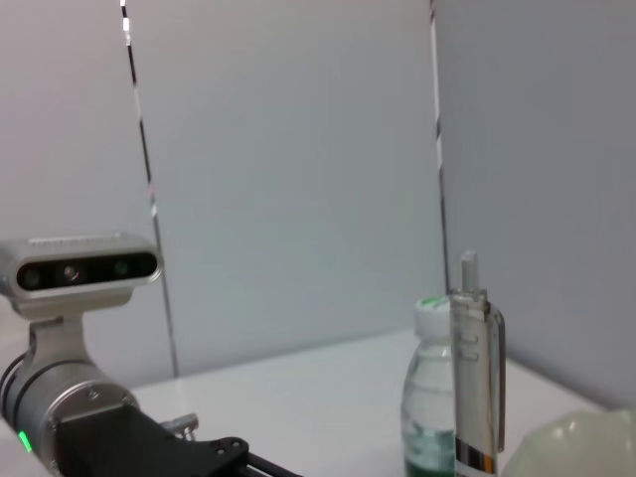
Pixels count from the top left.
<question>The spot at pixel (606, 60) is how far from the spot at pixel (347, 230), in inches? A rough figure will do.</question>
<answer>approx. 16 inches</answer>
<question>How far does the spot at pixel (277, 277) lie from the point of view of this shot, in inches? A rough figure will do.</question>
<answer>approx. 33 inches</answer>
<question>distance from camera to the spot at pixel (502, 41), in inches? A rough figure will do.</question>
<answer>approx. 27 inches</answer>
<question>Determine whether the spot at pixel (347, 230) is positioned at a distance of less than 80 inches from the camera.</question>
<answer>yes</answer>
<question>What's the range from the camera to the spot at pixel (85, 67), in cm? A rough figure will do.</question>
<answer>approx. 73 centimetres</answer>
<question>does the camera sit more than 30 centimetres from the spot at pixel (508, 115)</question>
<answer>yes</answer>
